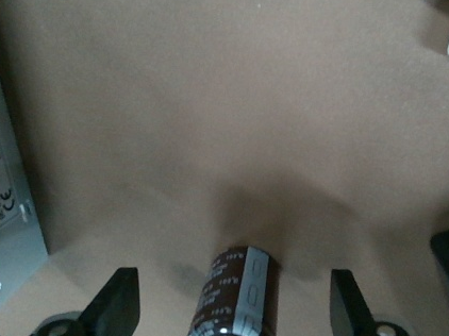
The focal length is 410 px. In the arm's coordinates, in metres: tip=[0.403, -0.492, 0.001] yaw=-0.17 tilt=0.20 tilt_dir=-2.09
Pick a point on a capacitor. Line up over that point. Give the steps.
Capacitor: pixel (231, 315)
Spot straight below the gripper: (233, 299)
Error right in the picture ≈ 0.004 m
Error up in the picture ≈ 0.019 m (measured parallel to the ground, though from here the point appears below the landing spot)
Picture right, in the arm's axes = (cos(yaw), sin(yaw)) = (cos(-0.17), sin(-0.17)) = (0.986, -0.169)
Picture up, in the arm's axes = (-sin(yaw), cos(yaw)) = (0.169, 0.986)
Move = error right × picture right + error up × picture up = 0.004 × (0.986, -0.169) + 0.019 × (0.169, 0.986) = (0.007, 0.018) m
Goal = tip + move = (0.403, -0.492) + (0.007, 0.018) = (0.410, -0.474) m
Distance to move = √(0.007² + 0.018²) = 0.019 m
Lined up to begin with (within 0.02 m)? 0.019 < 0.02, so yes
